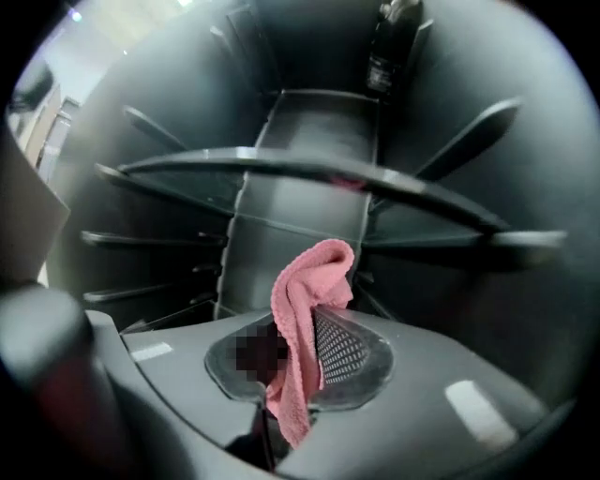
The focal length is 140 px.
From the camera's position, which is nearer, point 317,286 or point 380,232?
point 317,286

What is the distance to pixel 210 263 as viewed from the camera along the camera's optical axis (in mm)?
273

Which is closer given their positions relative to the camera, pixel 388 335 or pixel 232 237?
pixel 388 335

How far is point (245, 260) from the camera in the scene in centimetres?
30.2

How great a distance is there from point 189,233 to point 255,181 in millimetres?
183

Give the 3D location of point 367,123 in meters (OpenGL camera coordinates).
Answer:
(0.165, 0.286, -0.282)

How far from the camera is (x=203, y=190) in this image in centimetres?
22.6

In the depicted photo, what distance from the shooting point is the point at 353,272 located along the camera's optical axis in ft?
0.895

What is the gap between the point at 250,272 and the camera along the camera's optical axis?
298mm

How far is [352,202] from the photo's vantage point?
282 mm

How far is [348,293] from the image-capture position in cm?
11.3

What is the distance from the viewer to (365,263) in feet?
0.811

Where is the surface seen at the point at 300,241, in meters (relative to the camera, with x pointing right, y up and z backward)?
(-0.002, -0.010, -0.290)

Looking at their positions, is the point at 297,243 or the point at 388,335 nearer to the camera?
the point at 388,335

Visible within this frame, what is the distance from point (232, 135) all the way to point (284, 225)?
22.5cm

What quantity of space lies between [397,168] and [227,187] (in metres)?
0.319

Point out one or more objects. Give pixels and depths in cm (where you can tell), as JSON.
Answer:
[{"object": "shelf", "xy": [308, 172]}, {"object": "cloth", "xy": [305, 319], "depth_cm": 9.6}]

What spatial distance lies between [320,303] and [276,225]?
219 millimetres
